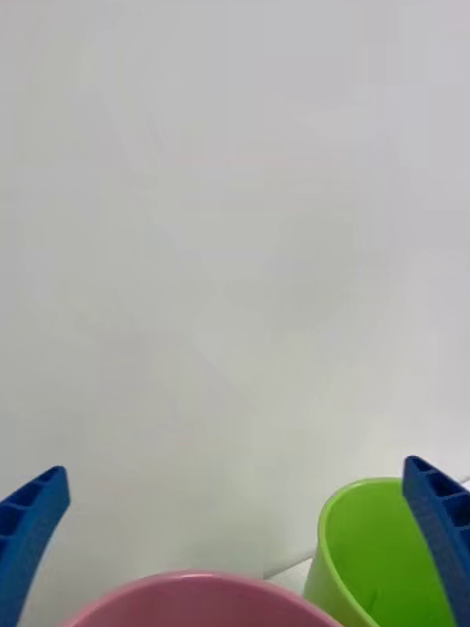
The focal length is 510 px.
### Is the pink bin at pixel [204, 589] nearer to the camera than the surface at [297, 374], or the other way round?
the pink bin at pixel [204, 589]

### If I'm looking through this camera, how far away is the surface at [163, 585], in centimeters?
approximately 24.3 cm

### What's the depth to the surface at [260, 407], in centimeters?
approximately 42.9 cm

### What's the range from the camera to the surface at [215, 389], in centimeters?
approximately 39.2 cm

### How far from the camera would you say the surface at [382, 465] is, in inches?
approximately 23.2 in

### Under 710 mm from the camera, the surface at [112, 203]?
yep

